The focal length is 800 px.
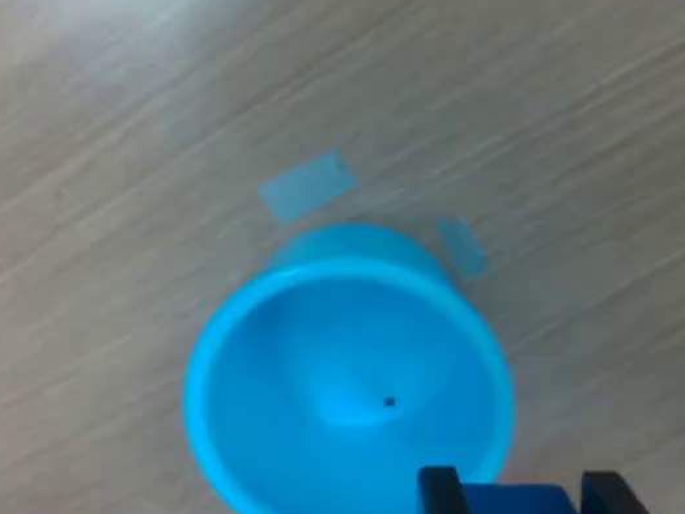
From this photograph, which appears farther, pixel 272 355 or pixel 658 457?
pixel 658 457

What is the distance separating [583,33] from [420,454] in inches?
6.24

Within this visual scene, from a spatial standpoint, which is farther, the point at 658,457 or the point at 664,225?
the point at 658,457

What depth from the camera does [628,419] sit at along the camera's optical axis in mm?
320

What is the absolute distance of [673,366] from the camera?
31.3 centimetres

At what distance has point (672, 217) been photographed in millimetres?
295

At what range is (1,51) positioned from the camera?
0.944ft

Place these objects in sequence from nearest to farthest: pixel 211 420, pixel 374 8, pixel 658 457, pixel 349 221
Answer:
pixel 211 420
pixel 374 8
pixel 349 221
pixel 658 457

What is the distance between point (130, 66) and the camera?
0.287 m

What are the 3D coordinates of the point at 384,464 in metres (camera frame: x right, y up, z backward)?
(0.015, -0.075, -0.289)

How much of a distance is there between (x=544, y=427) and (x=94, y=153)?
20.4cm

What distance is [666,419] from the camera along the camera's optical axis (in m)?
0.319

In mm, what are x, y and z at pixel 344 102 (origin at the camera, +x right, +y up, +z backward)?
(1, 56, -288)

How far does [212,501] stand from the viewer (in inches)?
13.34

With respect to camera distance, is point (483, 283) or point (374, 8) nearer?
point (374, 8)

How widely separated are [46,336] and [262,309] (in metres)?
0.092

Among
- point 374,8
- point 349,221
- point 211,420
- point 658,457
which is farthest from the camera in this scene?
point 658,457

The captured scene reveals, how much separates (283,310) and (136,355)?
0.211 feet

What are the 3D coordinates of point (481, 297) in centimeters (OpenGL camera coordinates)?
(5.4, -1.6, -30.8)

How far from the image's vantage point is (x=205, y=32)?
28.3 centimetres

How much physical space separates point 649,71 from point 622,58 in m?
0.011

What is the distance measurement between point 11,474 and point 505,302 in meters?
0.214

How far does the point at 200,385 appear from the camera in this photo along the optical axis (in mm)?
244
